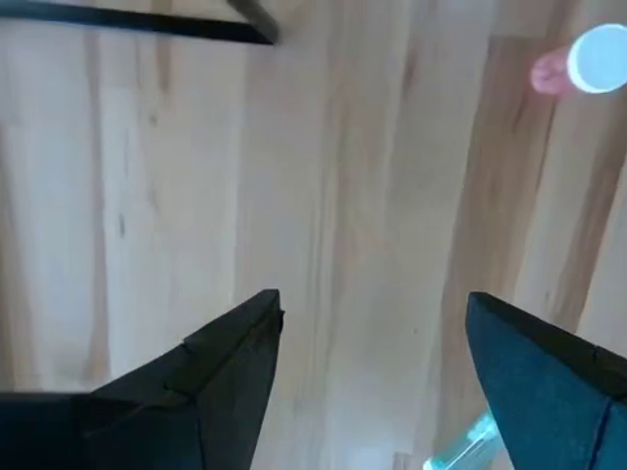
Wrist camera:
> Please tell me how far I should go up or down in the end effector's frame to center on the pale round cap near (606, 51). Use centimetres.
6.9 centimetres up
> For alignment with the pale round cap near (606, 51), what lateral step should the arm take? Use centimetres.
9.7 centimetres to the right
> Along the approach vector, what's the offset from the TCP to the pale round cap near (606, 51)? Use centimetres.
Roughly 9.0 centimetres
